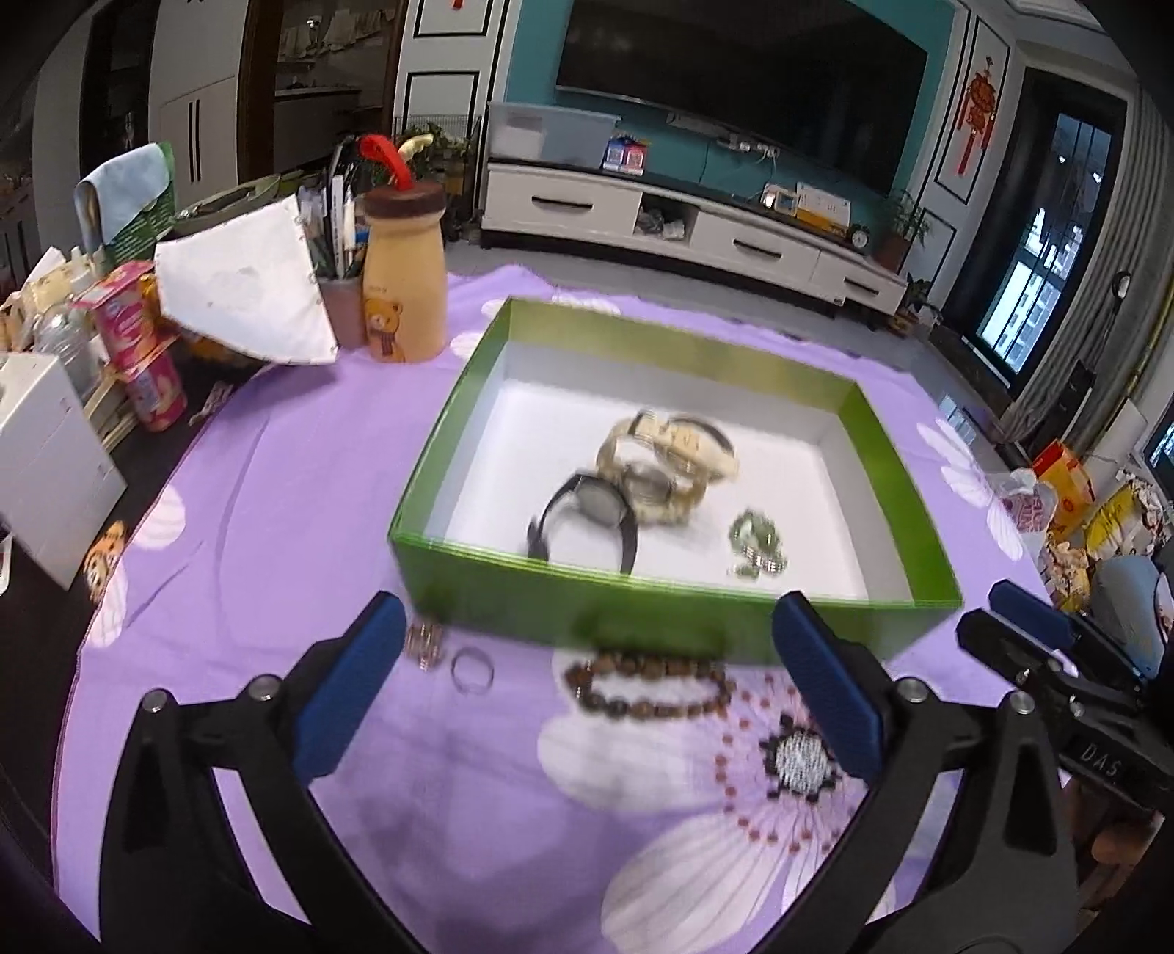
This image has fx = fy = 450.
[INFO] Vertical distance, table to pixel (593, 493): 0.9 in
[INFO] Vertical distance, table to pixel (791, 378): 2.2 in
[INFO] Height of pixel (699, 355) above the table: 2.2 in
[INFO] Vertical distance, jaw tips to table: 3.6 in
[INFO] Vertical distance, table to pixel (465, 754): 0.0 in
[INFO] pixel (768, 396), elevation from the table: 1.4 in
